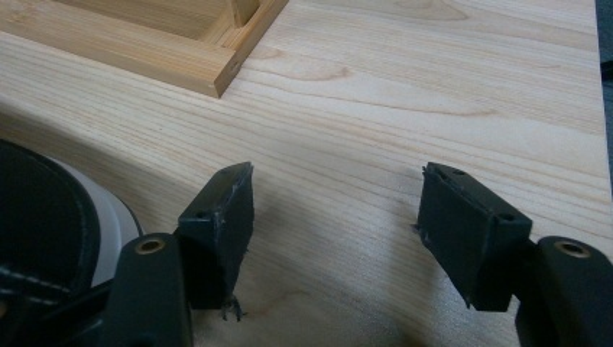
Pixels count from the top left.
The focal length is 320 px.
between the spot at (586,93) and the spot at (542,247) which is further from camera The spot at (586,93).
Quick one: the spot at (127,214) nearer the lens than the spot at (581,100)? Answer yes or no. Yes.
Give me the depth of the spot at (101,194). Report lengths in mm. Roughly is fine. 90 mm.
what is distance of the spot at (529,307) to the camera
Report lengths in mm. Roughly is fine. 62 mm.
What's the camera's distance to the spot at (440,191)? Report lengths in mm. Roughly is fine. 81 mm.
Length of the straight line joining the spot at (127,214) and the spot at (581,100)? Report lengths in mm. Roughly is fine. 184 mm.
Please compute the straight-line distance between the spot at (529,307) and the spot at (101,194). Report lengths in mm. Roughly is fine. 109 mm.
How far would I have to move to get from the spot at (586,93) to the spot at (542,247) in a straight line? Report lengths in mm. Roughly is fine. 119 mm.
